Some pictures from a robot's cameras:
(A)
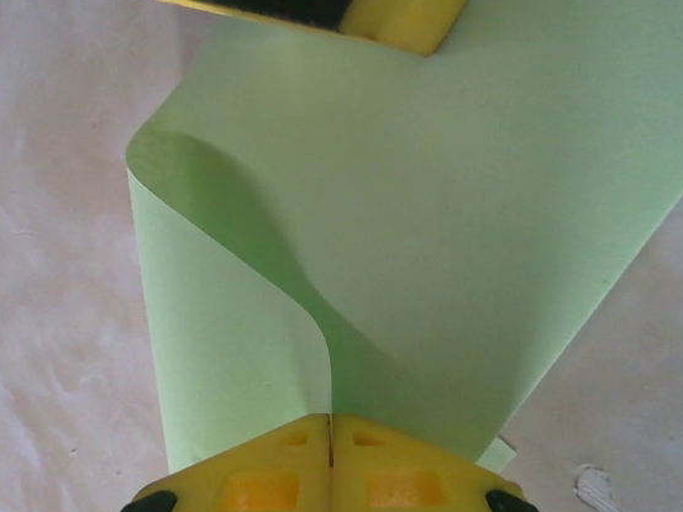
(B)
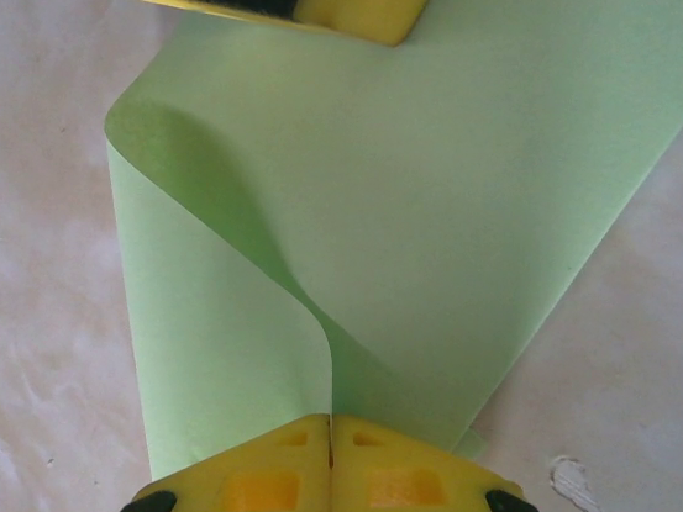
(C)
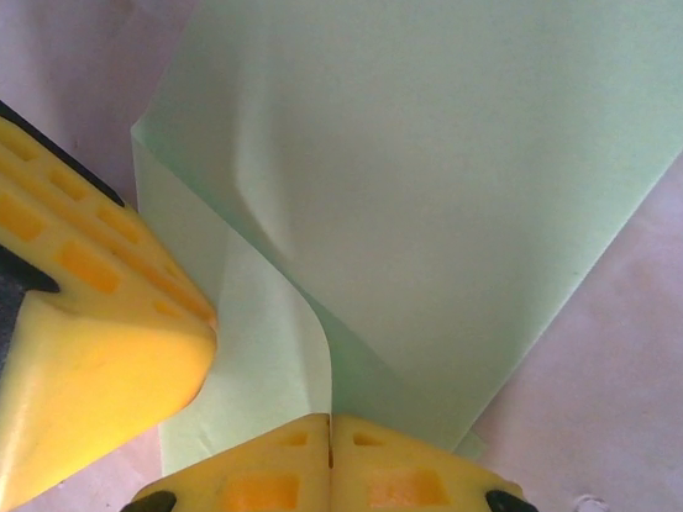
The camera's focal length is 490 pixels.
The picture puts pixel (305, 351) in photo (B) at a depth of 0.097m.
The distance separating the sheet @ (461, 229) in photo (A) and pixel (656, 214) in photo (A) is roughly 0.030m.
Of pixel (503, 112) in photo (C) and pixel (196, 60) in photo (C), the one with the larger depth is pixel (196, 60) in photo (C).
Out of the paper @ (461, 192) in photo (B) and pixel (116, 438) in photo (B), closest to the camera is the paper @ (461, 192) in photo (B).
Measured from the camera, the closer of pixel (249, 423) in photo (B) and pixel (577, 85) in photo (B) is pixel (577, 85) in photo (B).
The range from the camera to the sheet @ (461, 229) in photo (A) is 0.089m.
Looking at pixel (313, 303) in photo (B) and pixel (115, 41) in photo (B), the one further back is pixel (115, 41) in photo (B).
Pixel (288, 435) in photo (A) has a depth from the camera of 0.081m.
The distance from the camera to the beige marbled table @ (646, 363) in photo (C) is 0.076m.
